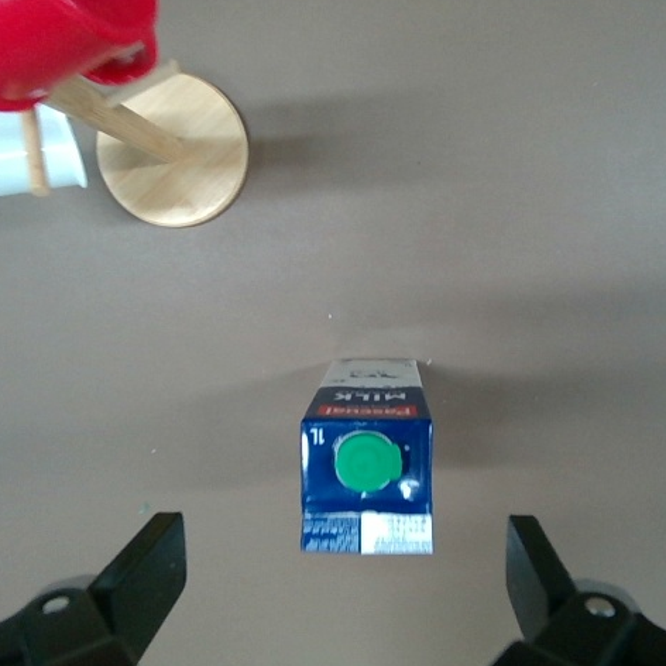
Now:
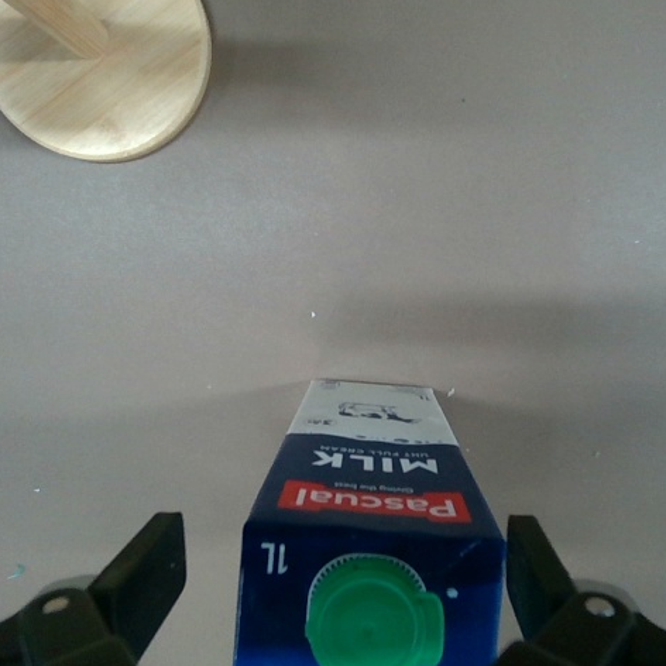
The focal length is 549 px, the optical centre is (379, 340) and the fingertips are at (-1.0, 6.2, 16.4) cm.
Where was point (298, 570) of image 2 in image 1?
[329, 441]
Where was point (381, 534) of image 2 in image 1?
[370, 420]
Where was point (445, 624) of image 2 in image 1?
[402, 460]
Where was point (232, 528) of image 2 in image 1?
[287, 468]
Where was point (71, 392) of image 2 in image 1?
[171, 382]
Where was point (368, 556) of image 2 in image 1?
[364, 432]
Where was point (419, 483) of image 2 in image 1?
[393, 403]
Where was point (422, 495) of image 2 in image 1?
[393, 407]
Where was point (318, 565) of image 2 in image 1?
[339, 437]
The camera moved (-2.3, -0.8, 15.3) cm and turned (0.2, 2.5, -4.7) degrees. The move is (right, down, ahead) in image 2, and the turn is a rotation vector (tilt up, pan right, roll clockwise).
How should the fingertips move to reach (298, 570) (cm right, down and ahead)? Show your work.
Same point in image 1: (329, 441)
Lens distortion: small
With the camera's turn undone = (329, 441) rotated by (-0.2, -2.5, 4.7) degrees = (296, 438)
Disparity in y = 438 - 570 = -132 px
Pixels from centre = 438 - 340 = 98 px
Depth = (focal length * move down - pixels from centre * move ahead) / disparity = (549 * (-0.8) - 98 * 15.3) / (-132) = (-439.2 - 1499.4) / (-132) = -1938.6 / (-132) = 14.7 cm
Right of the camera = (x - centre x) * depth / focal length = (298 - 379) * 14.7 / 549 = -2.2 cm
Down from the camera = (y - centre y) * depth / focal length = (570 - 340) * 14.7 / 549 = 6.2 cm
From the fingertips = (right, down, depth) - fingertips = (-2.2, 6.2, 14.7) - (-1.0, 6.2, 16.4) = (-1.2, 0.0, -1.7) cm
If I closed now, would that point be between the fingertips? yes
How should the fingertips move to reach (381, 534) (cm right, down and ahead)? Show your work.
Same point in image 1: (370, 420)
Lens distortion: small
With the camera's turn undone = (370, 420) rotated by (-0.2, -2.5, 4.7) degrees = (339, 420)
Disparity in y = 420 - 534 = -114 px
Pixels from centre = 420 - 340 = 80 px
Depth = (focal length * move down - pixels from centre * move ahead) / disparity = (549 * (-0.8) - 80 * 15.3) / (-114) = (-439.2 - 1224) / (-114) = -1663.2 / (-114) = 14.6 cm
Right of the camera = (x - centre x) * depth / focal length = (381 - 379) * 14.6 / 549 = 0.1 cm
Down from the camera = (y - centre y) * depth / focal length = (534 - 340) * 14.6 / 549 = 5.2 cm
From the fingertips = (right, down, depth) - fingertips = (0.1, 5.2, 14.6) - (-1.0, 6.2, 16.4) = (1.1, -1.0, -1.8) cm
If I closed now, would that point be between the fingertips? maybe
